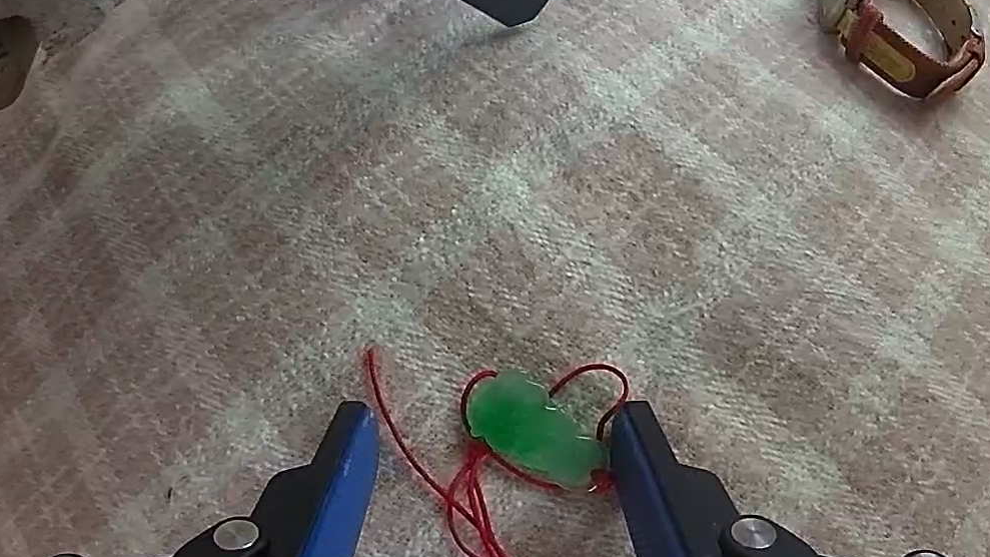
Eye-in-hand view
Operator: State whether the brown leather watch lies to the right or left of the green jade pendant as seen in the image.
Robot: right
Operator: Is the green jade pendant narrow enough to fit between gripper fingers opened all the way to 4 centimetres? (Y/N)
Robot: Y
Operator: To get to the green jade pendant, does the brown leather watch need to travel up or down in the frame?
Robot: down
